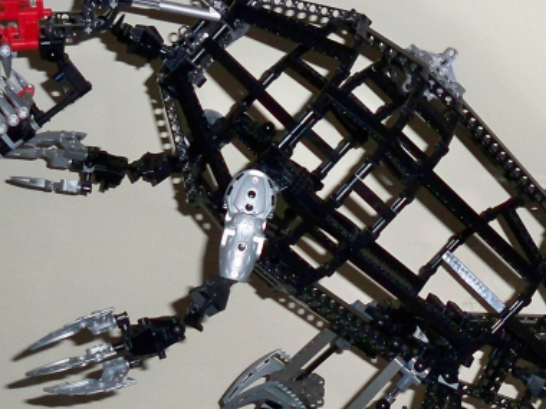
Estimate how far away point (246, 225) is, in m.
0.882
